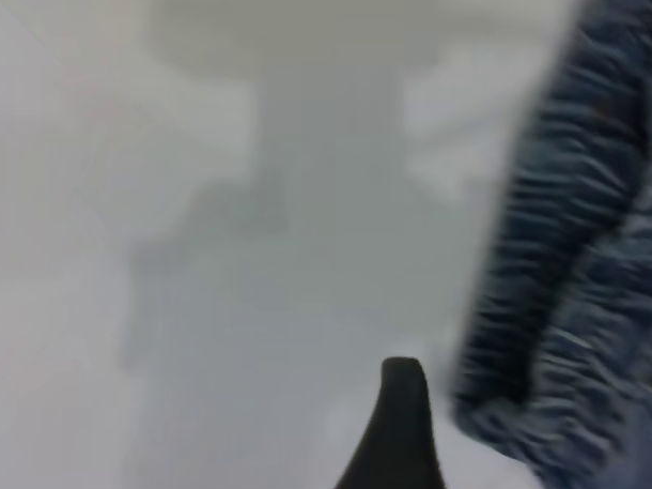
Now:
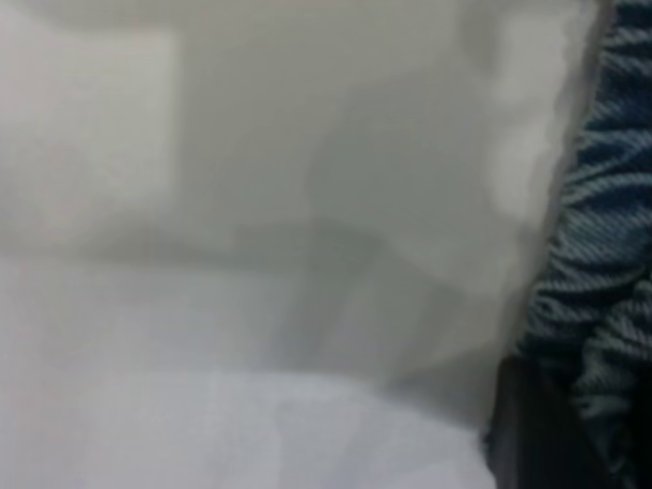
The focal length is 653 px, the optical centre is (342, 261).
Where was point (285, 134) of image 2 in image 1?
[353, 228]
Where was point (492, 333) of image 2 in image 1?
[450, 337]
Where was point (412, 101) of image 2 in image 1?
[410, 219]
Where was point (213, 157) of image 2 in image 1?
[322, 236]
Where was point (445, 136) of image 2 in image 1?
[426, 235]
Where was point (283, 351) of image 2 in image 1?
[343, 331]
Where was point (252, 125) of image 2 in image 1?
[340, 224]
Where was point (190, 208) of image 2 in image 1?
[309, 257]
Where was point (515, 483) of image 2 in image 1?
on the gripper
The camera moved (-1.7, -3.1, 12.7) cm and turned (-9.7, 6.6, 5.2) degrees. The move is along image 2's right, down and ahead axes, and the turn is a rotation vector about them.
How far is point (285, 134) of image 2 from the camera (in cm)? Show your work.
Same point in image 1: (353, 228)
Lens distortion: small
With the camera's turn undone = (353, 228) rotated by (9.7, -6.6, -5.2) degrees = (269, 117)
Disparity in y = 117 - 134 = -17 px
Pixels from centre = 117 - 261 = -144 px
Depth = (focal length * move down - pixels from centre * move ahead) / disparity = (653 * (-3.1) - (-144) * 12.7) / (-17) = (-2024.3 - (-1828.8)) / (-17) = -195.5 / (-17) = 11.5 cm
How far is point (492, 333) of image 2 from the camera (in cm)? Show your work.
Same point in image 1: (450, 337)
Lens distortion: small
With the camera's turn undone = (450, 337) rotated by (9.7, -6.6, -5.2) degrees = (375, 219)
Disparity in x = 375 - 492 = -117 px
Pixels from centre = 375 - 342 = 33 px
Depth = (focal length * move right - pixels from centre * move ahead) / disparity = (653 * (-1.7) - 33 * 12.7) / (-117) = (-1110.1 - 419.1) / (-117) = -1529.2 / (-117) = 13.1 cm
